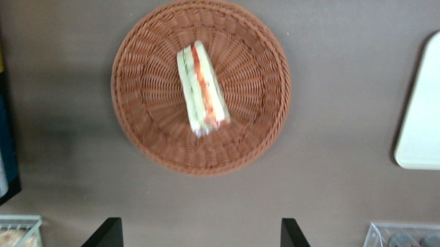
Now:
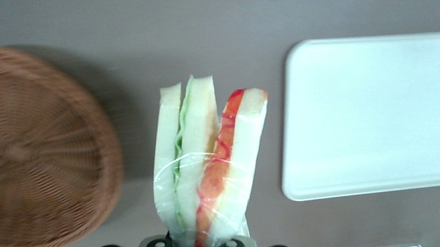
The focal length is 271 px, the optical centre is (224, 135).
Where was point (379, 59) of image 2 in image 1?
out of view
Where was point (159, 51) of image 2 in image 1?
[328, 24]
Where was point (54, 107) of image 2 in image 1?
[242, 56]
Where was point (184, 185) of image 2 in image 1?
out of view
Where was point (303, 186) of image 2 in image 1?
[410, 155]
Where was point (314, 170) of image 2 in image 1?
[423, 142]
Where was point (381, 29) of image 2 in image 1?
out of view
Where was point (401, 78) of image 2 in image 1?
out of view
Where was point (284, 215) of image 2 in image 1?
[387, 179]
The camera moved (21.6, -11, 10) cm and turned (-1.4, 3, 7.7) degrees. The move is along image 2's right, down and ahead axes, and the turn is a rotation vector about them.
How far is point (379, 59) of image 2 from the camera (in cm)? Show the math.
Match in image 1: out of view, so can't triangulate
Depth ~ 40.8 cm
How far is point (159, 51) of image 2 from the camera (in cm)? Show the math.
Match in image 1: (328, 24)
Lens distortion: small
Corrected for the turn = (328, 24) rotated by (1.4, -3, -7.7) degrees = (297, 6)
Disparity in x = 297 - 159 = 138 px
Pixels from centre = 297 - 224 = 73 px
Depth = (focal length * move right - pixels from centre * move ahead) / disparity = (271 * 21.6 - 73 * 10) / 138 = (5853.6 - 730) / 138 = 5123.6 / 138 = 37.1 cm
